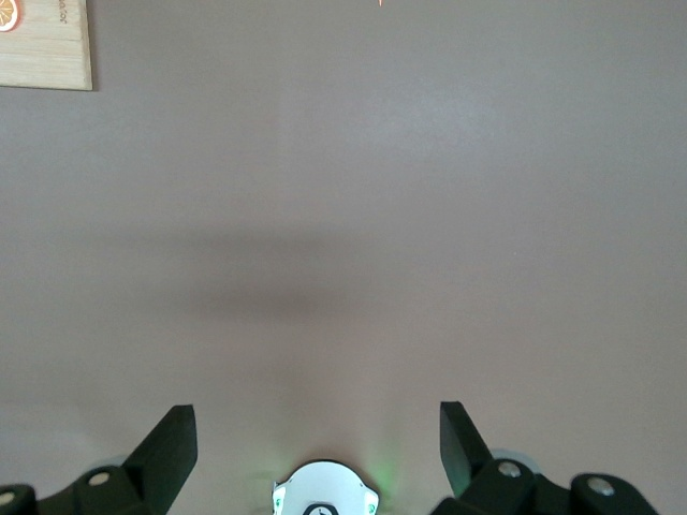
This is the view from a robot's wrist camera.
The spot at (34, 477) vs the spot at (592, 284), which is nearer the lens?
The spot at (592, 284).

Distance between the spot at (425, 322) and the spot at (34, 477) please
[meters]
0.783 m.

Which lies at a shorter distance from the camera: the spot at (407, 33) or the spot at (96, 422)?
The spot at (407, 33).

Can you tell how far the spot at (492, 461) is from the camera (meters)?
0.112 m.

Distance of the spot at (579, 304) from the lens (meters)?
0.653 m.

